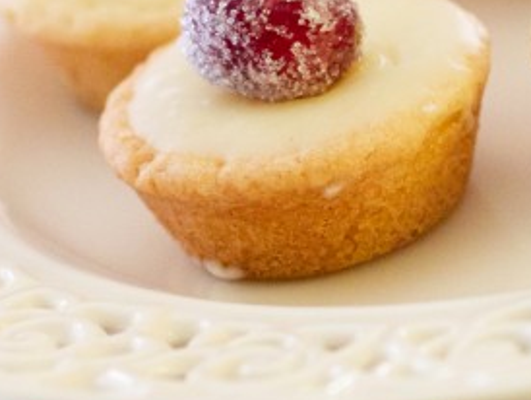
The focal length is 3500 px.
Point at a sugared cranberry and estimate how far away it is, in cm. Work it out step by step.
Pixel: (270, 30)
Opposite edges: (181, 22), (361, 35)
Span in pixels = √((361 − 181)² + (35 − 22)²) = 180 px
True span ≈ 2.0 cm
Depth = focal length × true span / span in pixels = 3500 × 2.0 / 180 = 38.9 cm
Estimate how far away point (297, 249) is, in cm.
39.6
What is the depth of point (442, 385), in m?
0.350
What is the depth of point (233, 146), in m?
0.395
